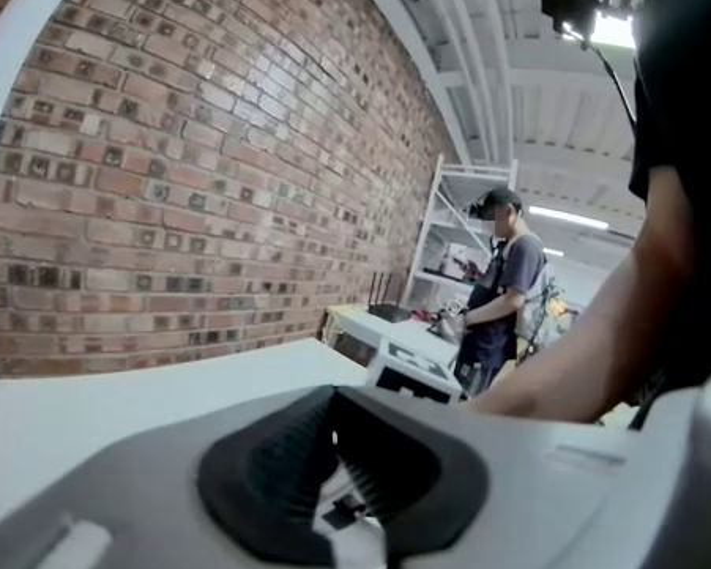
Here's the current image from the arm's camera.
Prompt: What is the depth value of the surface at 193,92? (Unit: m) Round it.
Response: The surface at 193,92 sits 0.42 m from the camera.

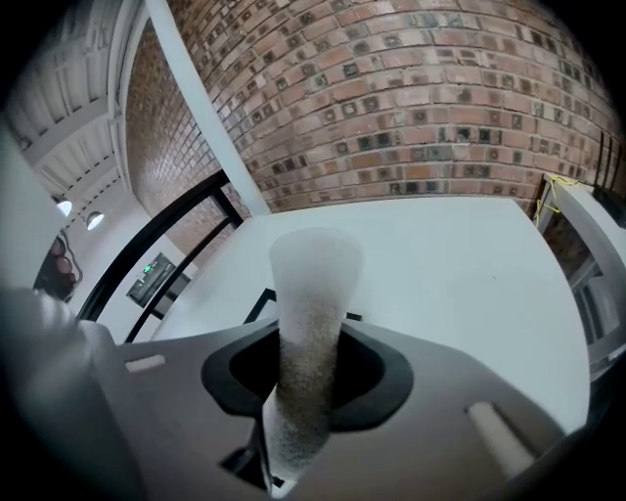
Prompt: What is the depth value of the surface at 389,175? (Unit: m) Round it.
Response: The surface at 389,175 sits 0.47 m from the camera.

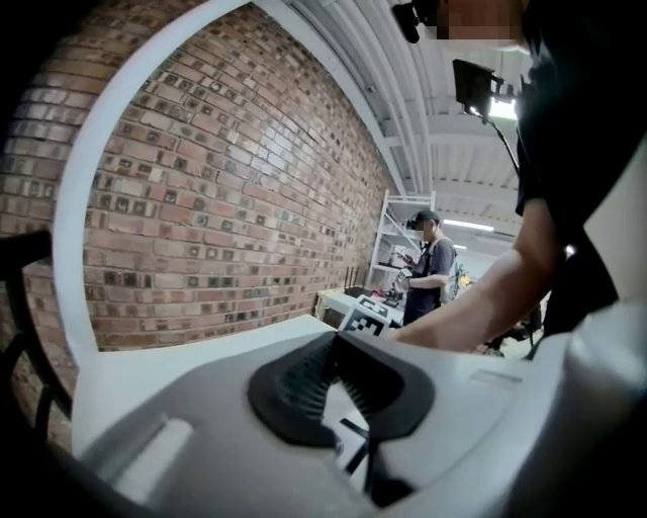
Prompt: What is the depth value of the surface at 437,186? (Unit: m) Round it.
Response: The surface at 437,186 sits 2.31 m from the camera.

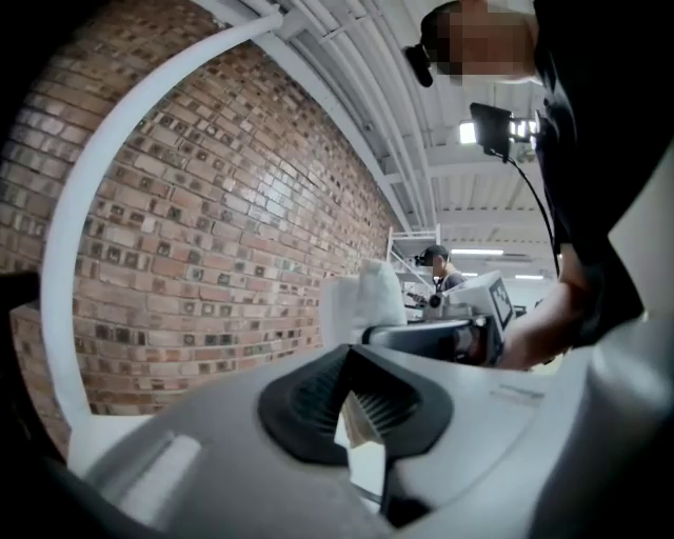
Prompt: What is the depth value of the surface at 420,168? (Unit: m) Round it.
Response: The surface at 420,168 sits 1.65 m from the camera.

